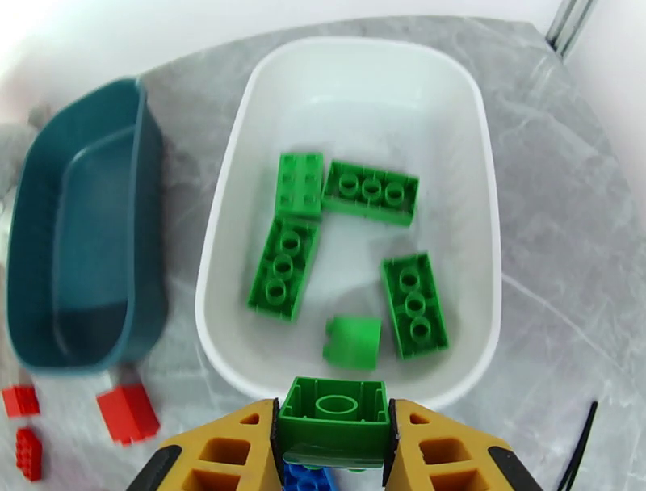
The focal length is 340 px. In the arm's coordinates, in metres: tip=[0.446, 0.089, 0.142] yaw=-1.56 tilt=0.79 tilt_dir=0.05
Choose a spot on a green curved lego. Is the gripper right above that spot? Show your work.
Green curved lego: at (350, 348)
Where the gripper would land: (339, 417)
Error right in the image: about 0.004 m
Error up in the image: about 0.022 m
Image right, in the arm's axes = (cos(yaw), sin(yaw)) = (cos(-1.56), sin(-1.56)) = (0.011, -1.000)
Image up, in the arm's axes = (-sin(yaw), cos(yaw)) = (1.000, 0.011)
Move = error right * image right + error up * image up = 0.004 * (0.011, -1.000) + 0.022 * (1.000, 0.011) = (0.022, -0.004) m
New position = tip + move = (0.446, 0.089) + (0.022, -0.004) = (0.468, 0.085) m
Distance to move = sqrt(0.022^2 + (-0.004)^2) = 0.022 m
Lined up (within 0.02 m)? 0.022 >= 0.02, so no
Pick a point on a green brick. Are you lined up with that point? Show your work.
Green brick: at (411, 292)
Where the gripper would land: (339, 417)
Error right in the image: about 0.043 m
Error up in the image: about 0.056 m
Image right, in the arm's axes = (cos(yaw), sin(yaw)) = (cos(-1.56), sin(-1.56)) = (0.011, -1.000)
Image up, in the arm's axes = (-sin(yaw), cos(yaw)) = (1.000, 0.011)
Move = error right * image right + error up * image up = 0.043 * (0.011, -1.000) + 0.056 * (1.000, 0.011) = (0.056, -0.042) m
New position = tip + move = (0.446, 0.089) + (0.056, -0.042) = (0.502, 0.047) m
Distance to move = sqrt(0.056^2 + (-0.042)^2) = 0.070 m
Lined up (within 0.02 m)? 0.070 >= 0.02, so no
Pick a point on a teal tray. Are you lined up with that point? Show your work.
Teal tray: at (85, 295)
Where the gripper would land: (339, 417)
Error right in the image: about -0.224 m
Error up in the image: about 0.053 m
Image right, in the arm's axes = (cos(yaw), sin(yaw)) = (cos(-1.56), sin(-1.56)) = (0.011, -1.000)
Image up, in the arm's axes = (-sin(yaw), cos(yaw)) = (1.000, 0.011)
Move = error right * image right + error up * image up = -0.224 * (0.011, -1.000) + 0.053 * (1.000, 0.011) = (0.051, 0.225) m
New position = tip + move = (0.446, 0.089) + (0.051, 0.225) = (0.497, 0.314) m
Distance to move = sqrt(0.051^2 + 0.225^2) = 0.231 m
Lined up (within 0.02 m)? 0.231 >= 0.02, so no
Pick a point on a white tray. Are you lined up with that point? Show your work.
White tray: at (388, 104)
Where the gripper would land: (339, 417)
Error right in the image: about 0.043 m
Error up in the image: about 0.216 m
Image right, in the arm's axes = (cos(yaw), sin(yaw)) = (cos(-1.56), sin(-1.56)) = (0.011, -1.000)
Image up, in the arm's axes = (-sin(yaw), cos(yaw)) = (1.000, 0.011)
Move = error right * image right + error up * image up = 0.043 * (0.011, -1.000) + 0.216 * (1.000, 0.011) = (0.216, -0.041) m
New position = tip + move = (0.446, 0.089) + (0.216, -0.041) = (0.662, 0.048) m
Distance to move = sqrt(0.216^2 + (-0.041)^2) = 0.220 m
Lined up (within 0.02 m)? 0.220 >= 0.02, so no
